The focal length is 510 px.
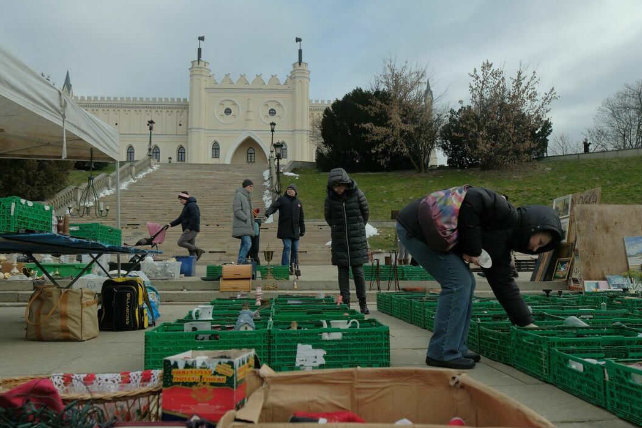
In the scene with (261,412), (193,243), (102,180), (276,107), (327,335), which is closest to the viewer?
(261,412)

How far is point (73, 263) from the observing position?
1104cm

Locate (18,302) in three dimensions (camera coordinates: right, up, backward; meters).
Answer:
(-5.72, -1.68, -9.65)

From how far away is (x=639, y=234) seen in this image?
1068cm

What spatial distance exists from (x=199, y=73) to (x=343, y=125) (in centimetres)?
2576

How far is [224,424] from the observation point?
165cm

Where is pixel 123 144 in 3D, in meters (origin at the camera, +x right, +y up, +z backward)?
(-23.99, 8.41, -62.33)

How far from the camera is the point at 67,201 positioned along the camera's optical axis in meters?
23.5

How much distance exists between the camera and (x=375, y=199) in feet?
98.5

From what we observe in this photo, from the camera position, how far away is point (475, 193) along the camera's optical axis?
144 inches

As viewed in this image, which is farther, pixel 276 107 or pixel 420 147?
pixel 276 107

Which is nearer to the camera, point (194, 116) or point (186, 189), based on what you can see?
point (186, 189)

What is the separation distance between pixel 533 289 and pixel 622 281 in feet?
5.45

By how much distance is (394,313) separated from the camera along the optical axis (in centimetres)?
750

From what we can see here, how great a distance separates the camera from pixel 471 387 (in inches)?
84.2

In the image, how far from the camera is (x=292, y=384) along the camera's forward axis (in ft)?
7.16

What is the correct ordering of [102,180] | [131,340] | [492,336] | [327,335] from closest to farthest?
[327,335], [492,336], [131,340], [102,180]

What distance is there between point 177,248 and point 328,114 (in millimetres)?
28133

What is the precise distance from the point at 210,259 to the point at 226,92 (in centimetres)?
4734

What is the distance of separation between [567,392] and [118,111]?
6690 cm

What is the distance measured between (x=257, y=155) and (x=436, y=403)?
198 feet

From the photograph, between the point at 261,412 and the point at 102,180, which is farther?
the point at 102,180

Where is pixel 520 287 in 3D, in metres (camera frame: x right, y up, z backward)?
(4.16, -1.53, -10.56)
